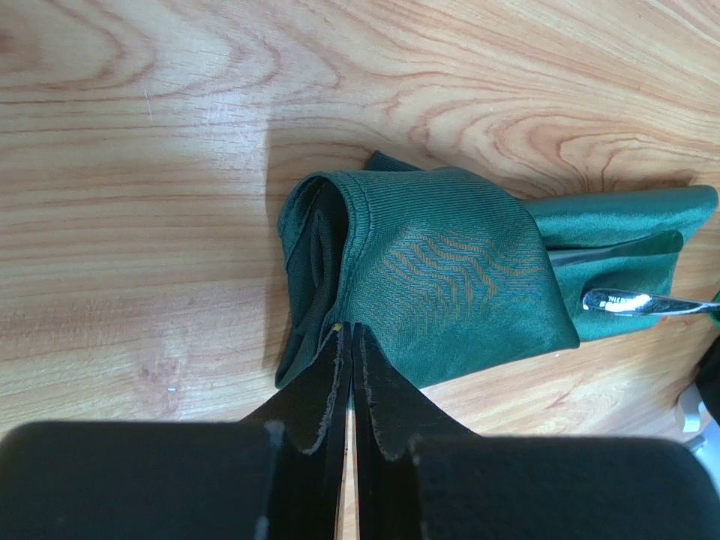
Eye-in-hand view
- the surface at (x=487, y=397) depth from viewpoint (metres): 0.277
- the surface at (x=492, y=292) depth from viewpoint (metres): 0.178
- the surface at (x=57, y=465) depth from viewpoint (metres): 0.031
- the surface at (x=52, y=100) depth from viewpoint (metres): 0.100
